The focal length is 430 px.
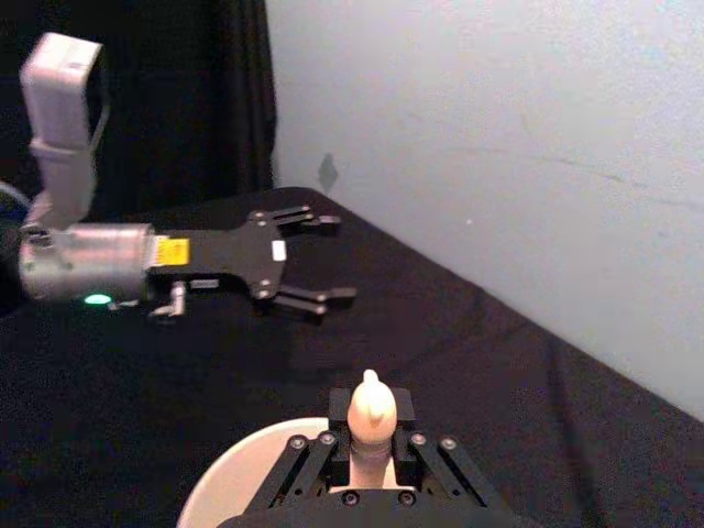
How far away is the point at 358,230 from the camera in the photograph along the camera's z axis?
681 millimetres

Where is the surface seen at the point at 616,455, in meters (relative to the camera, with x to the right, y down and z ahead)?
(0.206, 0.148, 0.332)

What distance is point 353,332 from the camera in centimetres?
45.7

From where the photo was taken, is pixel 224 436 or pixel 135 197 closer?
pixel 224 436

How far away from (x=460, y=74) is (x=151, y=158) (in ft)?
2.10

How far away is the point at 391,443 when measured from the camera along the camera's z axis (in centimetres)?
14.1

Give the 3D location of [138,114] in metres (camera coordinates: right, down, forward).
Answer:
(-0.400, -0.283, 0.814)

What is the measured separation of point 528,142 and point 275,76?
582 mm

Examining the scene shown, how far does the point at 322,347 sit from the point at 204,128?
0.64 m

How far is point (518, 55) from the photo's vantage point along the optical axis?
1.401 feet

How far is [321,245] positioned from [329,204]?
0.16m

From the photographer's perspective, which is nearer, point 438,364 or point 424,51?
point 438,364

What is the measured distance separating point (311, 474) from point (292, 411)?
0.831ft

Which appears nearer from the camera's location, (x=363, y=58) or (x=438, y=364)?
(x=438, y=364)

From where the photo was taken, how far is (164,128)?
0.85m

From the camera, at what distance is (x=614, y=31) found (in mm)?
353

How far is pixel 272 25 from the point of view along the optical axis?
80.9cm

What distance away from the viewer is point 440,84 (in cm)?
51.9

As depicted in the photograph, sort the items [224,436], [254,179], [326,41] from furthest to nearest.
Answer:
[254,179], [326,41], [224,436]

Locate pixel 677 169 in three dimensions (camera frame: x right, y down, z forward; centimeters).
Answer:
(26.1, -7.5, 34.2)

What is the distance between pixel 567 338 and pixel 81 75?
47.5cm

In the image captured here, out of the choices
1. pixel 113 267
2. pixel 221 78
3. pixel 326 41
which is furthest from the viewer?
pixel 221 78

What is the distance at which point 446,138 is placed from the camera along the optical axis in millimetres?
534
